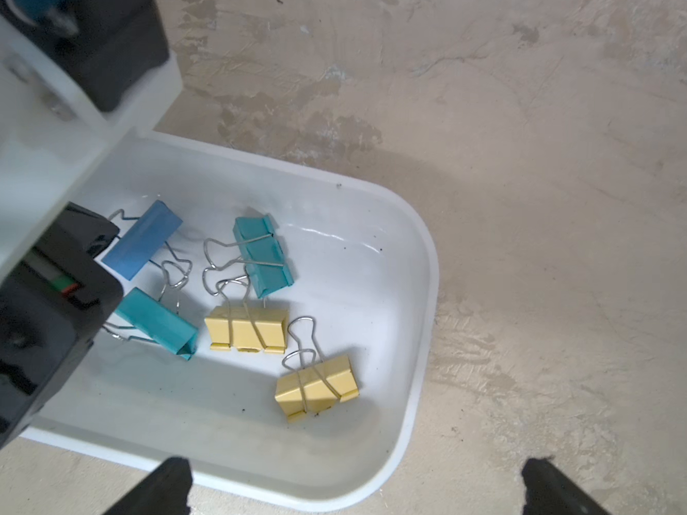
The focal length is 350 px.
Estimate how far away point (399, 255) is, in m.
0.241
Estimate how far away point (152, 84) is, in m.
0.117
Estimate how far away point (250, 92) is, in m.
0.282
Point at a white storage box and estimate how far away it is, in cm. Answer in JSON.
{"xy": [144, 406], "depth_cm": 23.8}
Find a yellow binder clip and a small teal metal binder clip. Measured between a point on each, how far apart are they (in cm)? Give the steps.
Yellow binder clip: at (251, 328), depth ~ 23.5 cm
Small teal metal binder clip: at (261, 253), depth ~ 24.5 cm
Gap across the image ~ 4.8 cm
Depth gap = 24.5 - 23.5 = 1.0 cm
Distance = sqrt(gap across the image**2 + depth gap**2) = sqrt(4.8**2 + 1.0**2) = 4.9 cm
